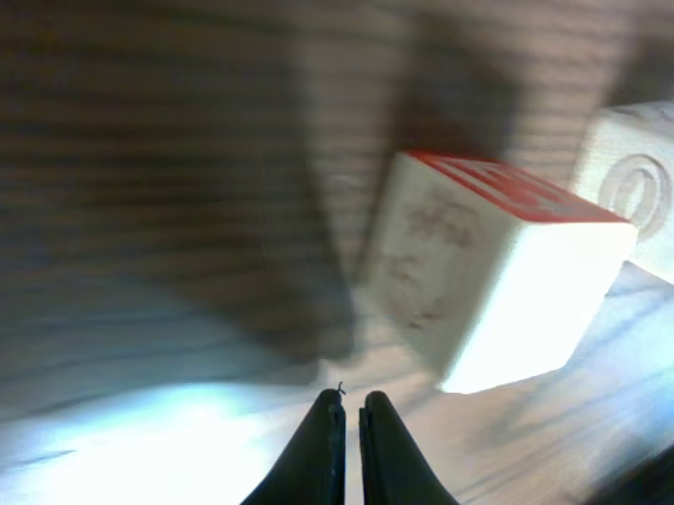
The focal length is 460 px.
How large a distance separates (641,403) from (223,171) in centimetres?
27.7

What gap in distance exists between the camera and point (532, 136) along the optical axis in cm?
9.5

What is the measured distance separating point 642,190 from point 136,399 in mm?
108

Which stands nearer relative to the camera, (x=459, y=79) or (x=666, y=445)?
(x=459, y=79)

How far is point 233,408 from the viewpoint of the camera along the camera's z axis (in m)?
0.093

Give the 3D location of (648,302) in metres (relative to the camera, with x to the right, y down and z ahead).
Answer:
(0.123, 0.020, 0.175)

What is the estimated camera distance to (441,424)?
14.1cm

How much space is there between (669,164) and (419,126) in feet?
0.174

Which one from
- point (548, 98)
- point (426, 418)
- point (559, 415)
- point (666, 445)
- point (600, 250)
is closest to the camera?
point (600, 250)

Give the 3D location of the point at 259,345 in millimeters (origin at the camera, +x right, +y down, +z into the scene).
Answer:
(-15, 18, 88)

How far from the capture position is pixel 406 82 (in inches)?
2.93

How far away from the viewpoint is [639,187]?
9.4 cm

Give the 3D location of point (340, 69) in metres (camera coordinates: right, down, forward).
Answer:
(0.001, -0.027, 0.068)

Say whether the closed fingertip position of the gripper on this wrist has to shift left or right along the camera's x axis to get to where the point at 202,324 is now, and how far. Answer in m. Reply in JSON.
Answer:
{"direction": "left", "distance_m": 0.025}

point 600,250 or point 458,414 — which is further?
point 458,414

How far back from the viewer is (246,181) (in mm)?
70

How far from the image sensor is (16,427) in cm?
7.2

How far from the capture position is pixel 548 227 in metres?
0.059

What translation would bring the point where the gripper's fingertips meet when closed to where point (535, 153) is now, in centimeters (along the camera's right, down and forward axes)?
(4.1, -5.6, 0.3)

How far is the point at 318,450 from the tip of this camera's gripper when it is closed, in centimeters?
2.9

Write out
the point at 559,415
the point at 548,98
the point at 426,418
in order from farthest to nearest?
the point at 559,415 > the point at 426,418 > the point at 548,98

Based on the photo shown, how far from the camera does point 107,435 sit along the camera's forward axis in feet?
0.267

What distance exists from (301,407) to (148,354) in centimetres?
3.9

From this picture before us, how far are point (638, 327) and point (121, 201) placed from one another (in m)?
0.200

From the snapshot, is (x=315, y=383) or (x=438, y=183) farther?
(x=315, y=383)

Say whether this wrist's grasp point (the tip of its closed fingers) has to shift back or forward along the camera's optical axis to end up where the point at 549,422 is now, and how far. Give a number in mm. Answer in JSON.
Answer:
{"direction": "forward", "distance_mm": 93}

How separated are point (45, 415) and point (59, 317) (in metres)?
0.019
